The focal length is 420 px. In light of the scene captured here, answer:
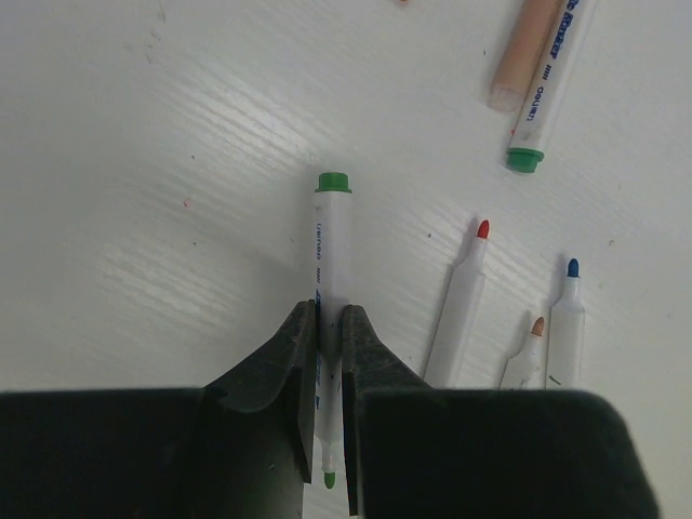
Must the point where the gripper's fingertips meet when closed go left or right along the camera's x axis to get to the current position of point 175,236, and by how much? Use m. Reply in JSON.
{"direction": "left", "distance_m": 0.057}

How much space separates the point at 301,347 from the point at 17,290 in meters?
0.120

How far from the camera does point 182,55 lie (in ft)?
0.468

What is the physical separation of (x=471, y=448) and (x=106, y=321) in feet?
0.525

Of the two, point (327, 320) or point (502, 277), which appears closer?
point (327, 320)

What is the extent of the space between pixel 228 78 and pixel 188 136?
0.97 inches

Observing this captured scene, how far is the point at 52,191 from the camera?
0.479ft

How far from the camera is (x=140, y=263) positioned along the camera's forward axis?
0.505 feet

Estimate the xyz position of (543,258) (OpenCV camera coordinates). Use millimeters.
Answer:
(78, -3, 170)

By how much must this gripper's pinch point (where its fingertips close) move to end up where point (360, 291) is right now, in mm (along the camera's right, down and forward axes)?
(10, -6, 14)

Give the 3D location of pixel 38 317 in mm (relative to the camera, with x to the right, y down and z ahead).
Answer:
(-114, 19, 153)

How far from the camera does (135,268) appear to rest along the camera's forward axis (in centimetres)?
15.4

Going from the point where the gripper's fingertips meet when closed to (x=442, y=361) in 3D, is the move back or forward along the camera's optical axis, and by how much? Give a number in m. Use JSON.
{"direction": "forward", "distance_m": 0.020}

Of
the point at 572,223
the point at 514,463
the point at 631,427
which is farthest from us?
the point at 631,427

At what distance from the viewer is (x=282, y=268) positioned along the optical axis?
159 mm

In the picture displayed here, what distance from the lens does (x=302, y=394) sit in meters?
0.083

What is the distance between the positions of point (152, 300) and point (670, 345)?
21.7 centimetres

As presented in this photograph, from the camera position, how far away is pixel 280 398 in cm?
6.9

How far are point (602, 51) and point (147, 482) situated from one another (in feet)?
0.637

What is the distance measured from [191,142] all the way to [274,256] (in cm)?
5.0

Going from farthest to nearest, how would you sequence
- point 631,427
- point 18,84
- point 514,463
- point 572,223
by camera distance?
point 631,427 > point 572,223 > point 18,84 > point 514,463

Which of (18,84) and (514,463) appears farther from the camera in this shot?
(18,84)

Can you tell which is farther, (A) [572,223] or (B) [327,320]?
(A) [572,223]

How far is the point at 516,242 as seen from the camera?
0.549 feet

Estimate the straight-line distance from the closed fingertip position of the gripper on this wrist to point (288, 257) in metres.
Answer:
0.027

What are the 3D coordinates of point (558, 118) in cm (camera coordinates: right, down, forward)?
(8.0, -5.6, 16.0)

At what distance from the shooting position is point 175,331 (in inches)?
6.29
